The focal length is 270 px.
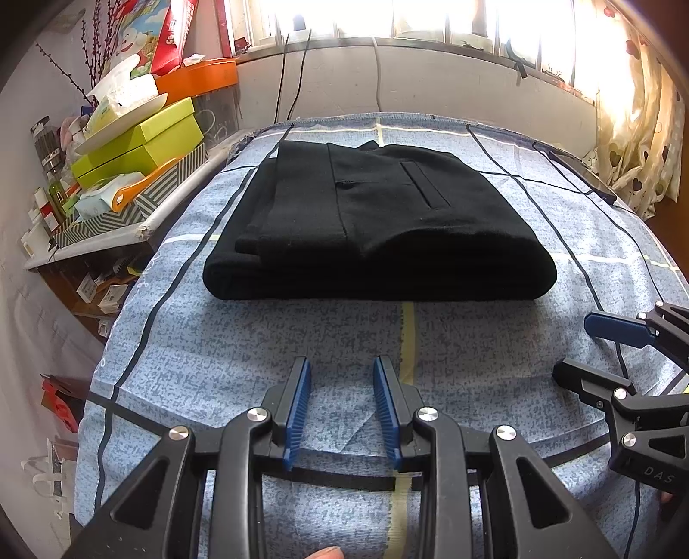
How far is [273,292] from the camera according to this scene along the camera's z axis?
5.93 inches

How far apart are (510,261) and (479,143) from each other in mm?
342

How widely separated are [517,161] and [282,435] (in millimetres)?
461

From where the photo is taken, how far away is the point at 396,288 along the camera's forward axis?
0.145 metres

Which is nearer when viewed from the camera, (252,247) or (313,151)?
(252,247)

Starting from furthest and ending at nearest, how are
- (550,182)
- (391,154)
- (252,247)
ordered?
(550,182)
(391,154)
(252,247)

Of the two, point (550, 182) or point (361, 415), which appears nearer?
point (361, 415)

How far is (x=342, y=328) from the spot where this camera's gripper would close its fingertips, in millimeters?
20

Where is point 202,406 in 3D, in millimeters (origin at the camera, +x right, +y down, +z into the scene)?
(-68, 55, 110)

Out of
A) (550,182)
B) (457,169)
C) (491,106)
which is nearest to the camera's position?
(457,169)

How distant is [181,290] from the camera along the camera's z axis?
0.163m

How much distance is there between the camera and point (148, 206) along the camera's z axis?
0.930 feet

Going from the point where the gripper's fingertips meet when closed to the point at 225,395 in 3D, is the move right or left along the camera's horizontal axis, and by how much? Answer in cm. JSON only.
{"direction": "left", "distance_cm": 5.6}

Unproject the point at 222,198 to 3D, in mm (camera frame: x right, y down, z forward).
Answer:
(-122, -102, 244)

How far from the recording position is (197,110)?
39.1 centimetres

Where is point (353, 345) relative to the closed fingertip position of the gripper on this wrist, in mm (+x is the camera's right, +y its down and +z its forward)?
(7, -9, 2)

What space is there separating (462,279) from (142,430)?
195mm

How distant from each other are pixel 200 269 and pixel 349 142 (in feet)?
0.949

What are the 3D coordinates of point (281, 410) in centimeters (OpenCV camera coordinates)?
(-1.9, 3.8, 8.2)

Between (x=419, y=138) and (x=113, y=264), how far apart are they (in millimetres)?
881

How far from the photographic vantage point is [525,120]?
0.473 m

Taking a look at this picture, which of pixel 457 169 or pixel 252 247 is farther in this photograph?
pixel 457 169

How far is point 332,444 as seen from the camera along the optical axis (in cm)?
10.1

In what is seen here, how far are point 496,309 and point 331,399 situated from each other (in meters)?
0.107

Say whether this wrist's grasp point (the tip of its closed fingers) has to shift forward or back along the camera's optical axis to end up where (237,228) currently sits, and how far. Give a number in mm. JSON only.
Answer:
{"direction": "forward", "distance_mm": 43}

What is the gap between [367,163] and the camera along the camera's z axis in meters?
0.221

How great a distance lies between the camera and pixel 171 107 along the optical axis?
29.1cm
